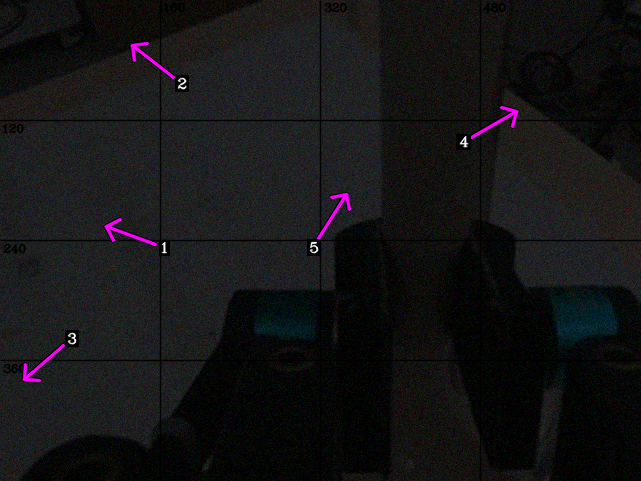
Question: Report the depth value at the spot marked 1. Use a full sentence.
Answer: The depth at the spot marked 1 is 43.5 cm.

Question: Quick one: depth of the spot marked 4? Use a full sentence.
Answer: The camera sees the spot marked 4 at a depth of 47.7 cm.

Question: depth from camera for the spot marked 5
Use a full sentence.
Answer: Seen from the camera, the spot marked 5 lies at a depth of 41.9 cm.

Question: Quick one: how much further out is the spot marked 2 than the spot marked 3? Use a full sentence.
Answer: Taking the spot marked 3 as the reference, the spot marked 2 is farther away by 163.9 cm.

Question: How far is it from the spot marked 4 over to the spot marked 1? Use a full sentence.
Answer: distance from the spot marked 4 to the spot marked 1 is roughly 34.5 cm

